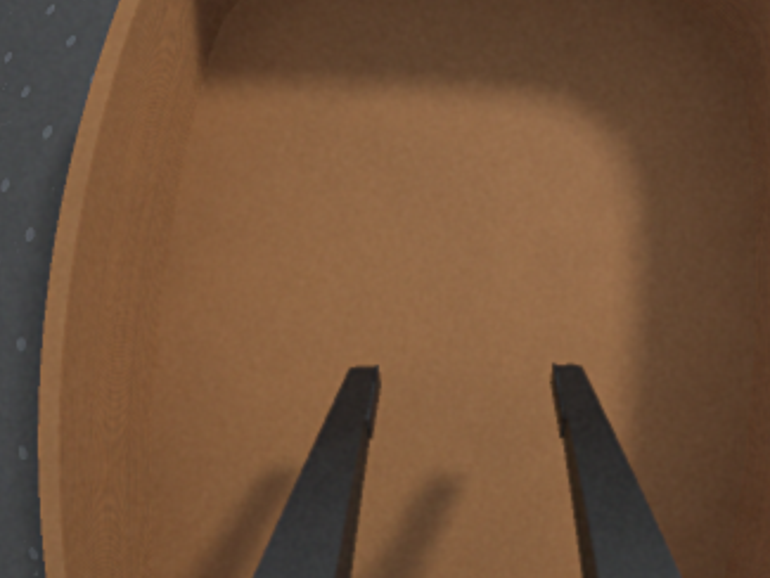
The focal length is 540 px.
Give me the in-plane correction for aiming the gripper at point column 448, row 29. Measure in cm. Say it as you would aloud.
left by one centimetre; up by seven centimetres

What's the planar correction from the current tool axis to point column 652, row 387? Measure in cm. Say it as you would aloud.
right by six centimetres; down by two centimetres

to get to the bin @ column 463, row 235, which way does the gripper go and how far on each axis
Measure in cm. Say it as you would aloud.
left by zero centimetres; up by one centimetre; forward by five centimetres

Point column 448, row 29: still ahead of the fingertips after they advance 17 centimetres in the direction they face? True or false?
false

